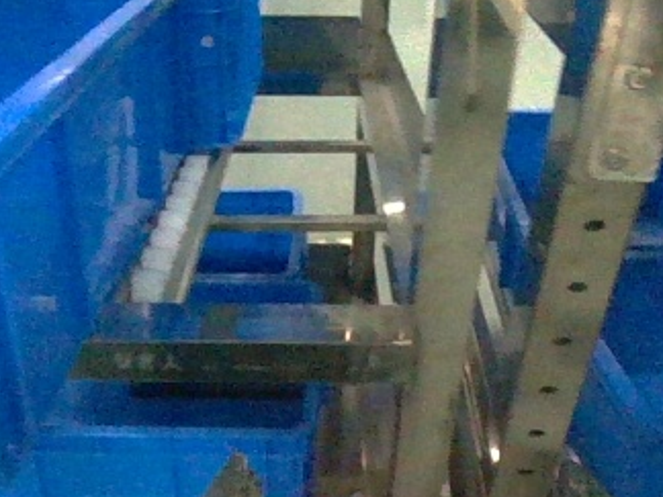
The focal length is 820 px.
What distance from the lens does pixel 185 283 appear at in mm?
634

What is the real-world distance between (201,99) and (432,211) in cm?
39.3

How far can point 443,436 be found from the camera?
0.591 m

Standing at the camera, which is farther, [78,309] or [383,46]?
[383,46]

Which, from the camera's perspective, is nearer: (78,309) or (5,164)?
(5,164)

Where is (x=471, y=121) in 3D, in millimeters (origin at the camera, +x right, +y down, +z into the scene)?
(75, -67, 443)

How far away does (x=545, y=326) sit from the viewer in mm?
572

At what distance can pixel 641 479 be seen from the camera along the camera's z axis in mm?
716

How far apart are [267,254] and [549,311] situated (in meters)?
0.611

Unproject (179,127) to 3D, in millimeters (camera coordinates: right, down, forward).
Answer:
(-140, -111, 769)

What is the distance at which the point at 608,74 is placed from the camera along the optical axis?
0.453 m

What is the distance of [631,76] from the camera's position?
1.478 feet

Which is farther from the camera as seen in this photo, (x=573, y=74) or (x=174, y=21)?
(x=174, y=21)

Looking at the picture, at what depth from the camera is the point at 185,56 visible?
0.772 m

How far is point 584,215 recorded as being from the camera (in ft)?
1.686

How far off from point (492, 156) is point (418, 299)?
0.358 ft

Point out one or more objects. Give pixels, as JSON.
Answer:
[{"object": "steel crossbar", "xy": [252, 346]}]

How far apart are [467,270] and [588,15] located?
0.521 feet
